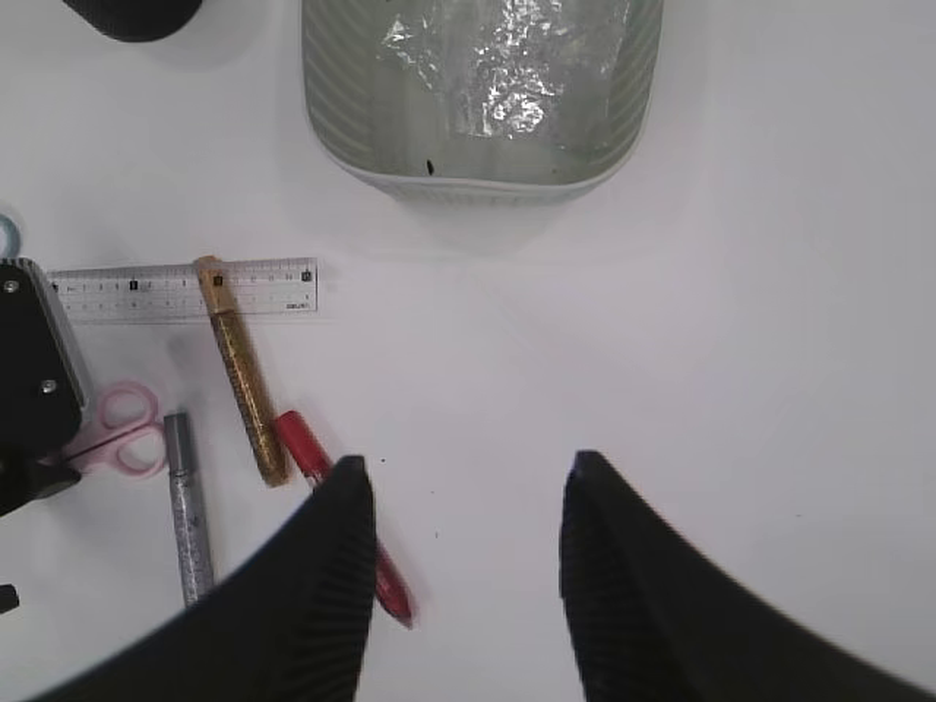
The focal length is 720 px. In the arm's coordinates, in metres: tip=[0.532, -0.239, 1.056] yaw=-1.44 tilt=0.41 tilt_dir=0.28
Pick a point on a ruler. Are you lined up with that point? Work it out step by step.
Ruler: at (278, 288)
Spot straight below the gripper: (486, 360)
Offset right in the image ≈ -0.115 m
Offset up in the image ≈ 0.040 m
Image right, in the arm's axes = (cos(yaw), sin(yaw)) = (cos(-1.44), sin(-1.44)) = (0.130, -0.991)
Image up, in the arm's axes = (-sin(yaw), cos(yaw)) = (0.991, 0.130)
Move = offset right × image right + offset up × image up = -0.115 × (0.130, -0.991) + 0.040 × (0.991, 0.130) = (0.025, 0.119) m
New position = tip + move = (0.532, -0.239) + (0.025, 0.119) = (0.557, -0.120) m
Length of the move = √(0.025² + 0.119²) = 0.122 m
Lined up (within 0.02 m)? 0.122 ≥ 0.02, so no
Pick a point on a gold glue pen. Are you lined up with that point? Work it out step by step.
Gold glue pen: at (236, 347)
Spot straight below the gripper: (486, 360)
Offset right in the image ≈ -0.133 m
Offset up in the image ≈ 0.008 m
Image right, in the arm's axes = (cos(yaw), sin(yaw)) = (cos(-1.44), sin(-1.44)) = (0.130, -0.991)
Image up, in the arm's axes = (-sin(yaw), cos(yaw)) = (0.991, 0.130)
Move = offset right × image right + offset up × image up = -0.133 × (0.130, -0.991) + 0.008 × (0.991, 0.130) = (-0.009, 0.133) m
New position = tip + move = (0.532, -0.239) + (-0.009, 0.133) = (0.523, -0.106) m
Length of the move = √((-0.009)² + 0.133²) = 0.133 m
Lined up (within 0.02 m)? 0.133 ≥ 0.02, so no
